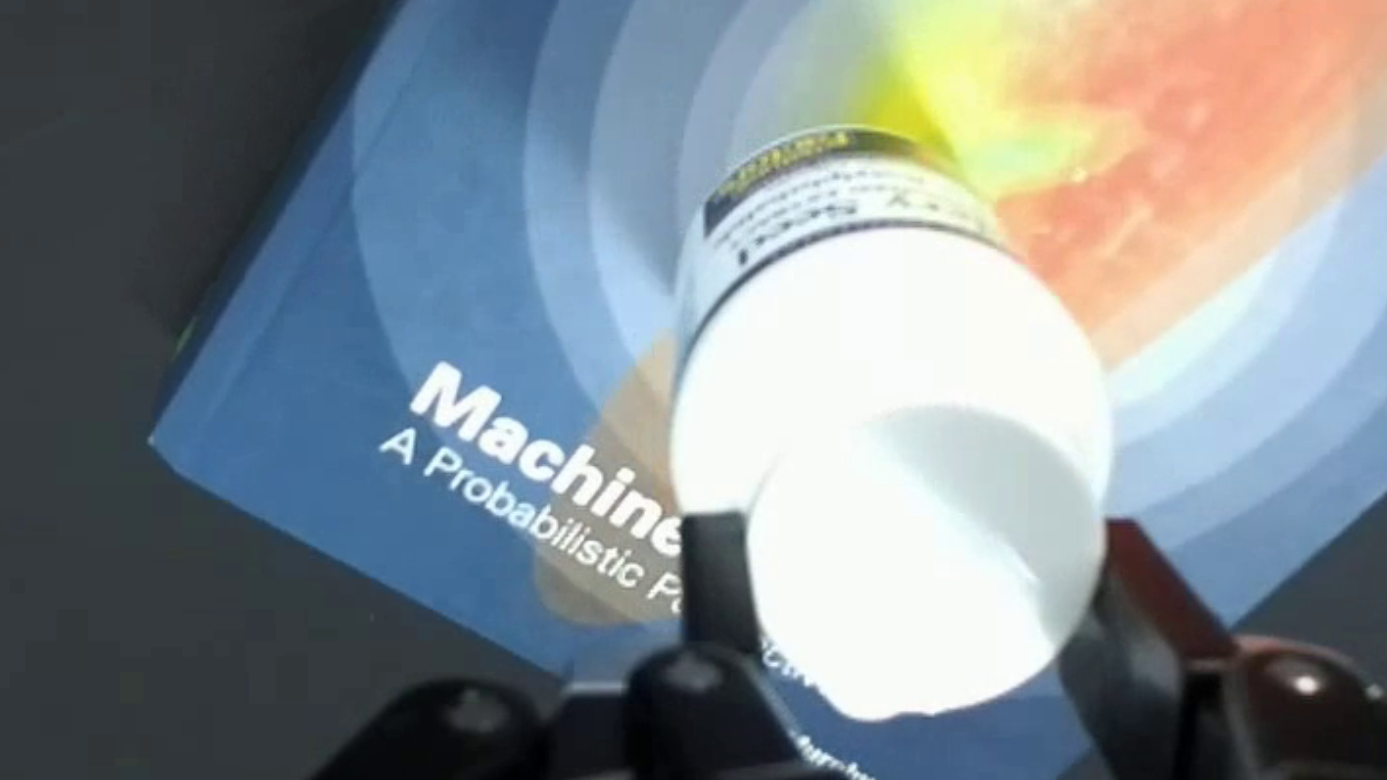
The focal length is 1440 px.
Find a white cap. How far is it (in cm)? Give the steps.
Pixel: (937, 573)
Endpoints: (910, 408), (944, 710)
Apparent size = √((944 − 910)² + (710 − 408)²) = 304 px
Real size ≈ 3.6 cm
Depth = focal length × real size ÷ apparent size = 1440 × 3.6 ÷ 304 = 17.1 cm
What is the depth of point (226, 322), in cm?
26.9
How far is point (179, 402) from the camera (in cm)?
27.8
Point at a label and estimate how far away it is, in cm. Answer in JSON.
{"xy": [841, 198], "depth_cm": 18.7}
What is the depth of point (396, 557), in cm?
29.7
